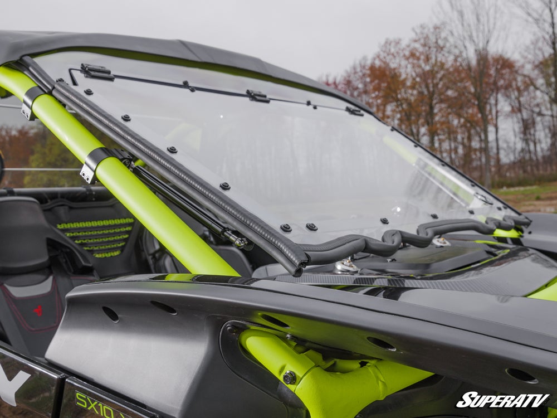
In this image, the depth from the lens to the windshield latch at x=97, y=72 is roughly five feet.
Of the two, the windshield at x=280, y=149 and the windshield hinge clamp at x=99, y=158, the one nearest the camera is the windshield hinge clamp.
